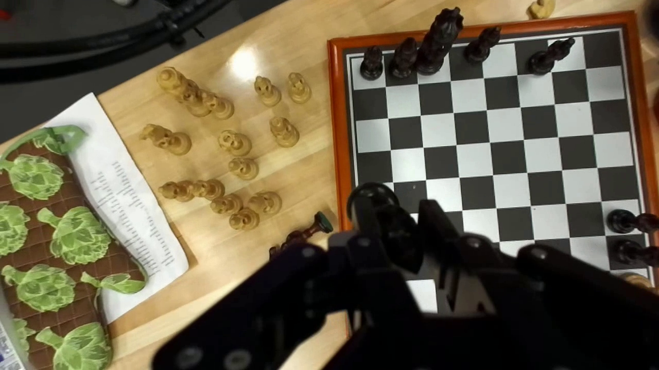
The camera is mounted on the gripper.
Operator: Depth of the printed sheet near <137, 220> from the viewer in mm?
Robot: 499
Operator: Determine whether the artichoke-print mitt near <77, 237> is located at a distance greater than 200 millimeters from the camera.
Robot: yes
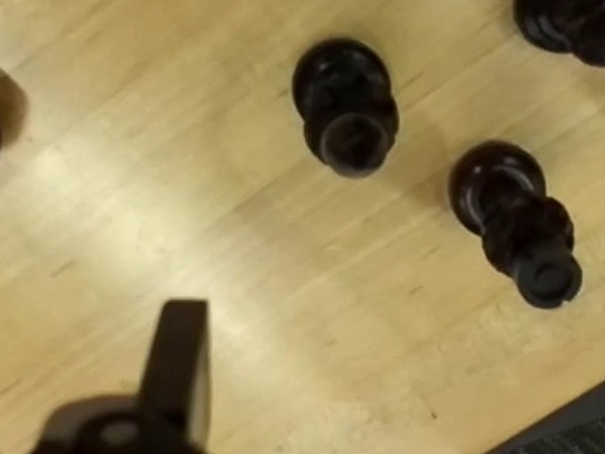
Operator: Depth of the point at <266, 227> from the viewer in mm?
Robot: 322
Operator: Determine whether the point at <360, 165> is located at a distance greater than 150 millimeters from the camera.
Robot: yes
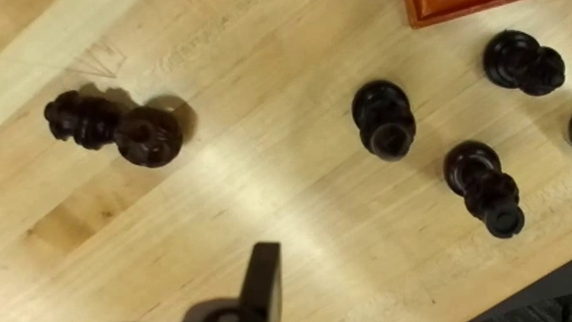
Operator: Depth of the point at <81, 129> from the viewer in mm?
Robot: 297
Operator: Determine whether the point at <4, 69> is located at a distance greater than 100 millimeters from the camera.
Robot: yes
